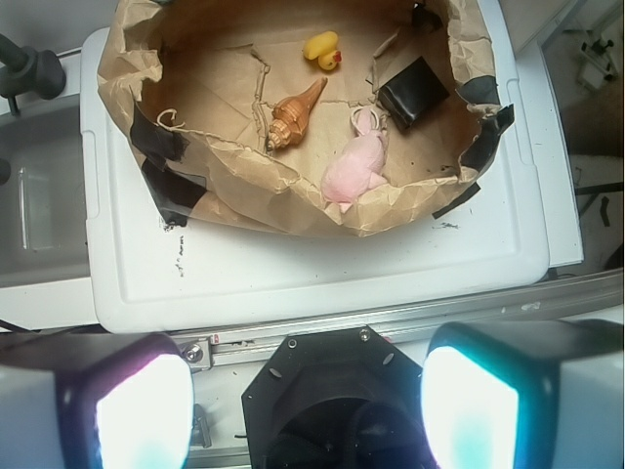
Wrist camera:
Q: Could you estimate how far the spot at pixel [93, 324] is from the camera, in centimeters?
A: About 30 cm.
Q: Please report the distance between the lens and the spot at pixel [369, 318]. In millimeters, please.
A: I'd say 282 mm.
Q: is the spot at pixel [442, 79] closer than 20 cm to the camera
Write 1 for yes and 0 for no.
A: 0
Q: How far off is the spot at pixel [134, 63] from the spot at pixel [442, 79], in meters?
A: They're about 0.24 m apart.
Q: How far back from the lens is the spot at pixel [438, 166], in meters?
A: Close to 0.28 m.
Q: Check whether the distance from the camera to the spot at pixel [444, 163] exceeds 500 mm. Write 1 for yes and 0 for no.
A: 0
